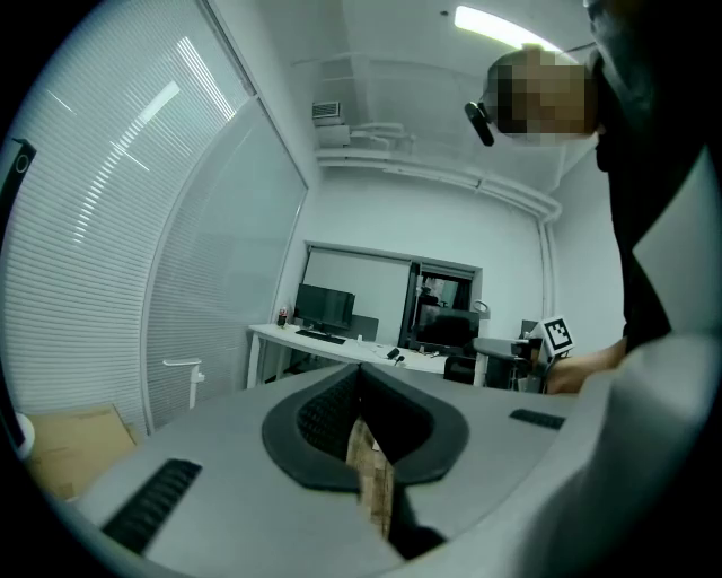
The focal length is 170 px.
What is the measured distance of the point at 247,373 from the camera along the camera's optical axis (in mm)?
1296

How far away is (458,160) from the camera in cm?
174.1

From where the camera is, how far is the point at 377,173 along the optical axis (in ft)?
6.80

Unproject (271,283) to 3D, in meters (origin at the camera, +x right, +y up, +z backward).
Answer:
(-0.862, 0.025, -1.542)

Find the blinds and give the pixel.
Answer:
[102, 225]

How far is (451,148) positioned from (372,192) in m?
1.17

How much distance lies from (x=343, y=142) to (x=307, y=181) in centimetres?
67.0

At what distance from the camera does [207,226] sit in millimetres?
773

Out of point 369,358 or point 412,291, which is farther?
point 412,291

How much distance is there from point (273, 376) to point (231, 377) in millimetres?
611

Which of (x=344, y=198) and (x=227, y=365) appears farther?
(x=344, y=198)

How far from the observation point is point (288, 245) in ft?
5.57

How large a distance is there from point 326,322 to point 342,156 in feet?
6.19

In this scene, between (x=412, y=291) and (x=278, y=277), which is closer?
(x=278, y=277)

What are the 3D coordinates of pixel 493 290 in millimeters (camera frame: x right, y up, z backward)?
(1557, -49, -1692)

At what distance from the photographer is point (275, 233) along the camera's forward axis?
145.7cm

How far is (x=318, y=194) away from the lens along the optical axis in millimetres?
2075

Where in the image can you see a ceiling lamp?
(496, 20)

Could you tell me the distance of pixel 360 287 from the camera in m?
1.96
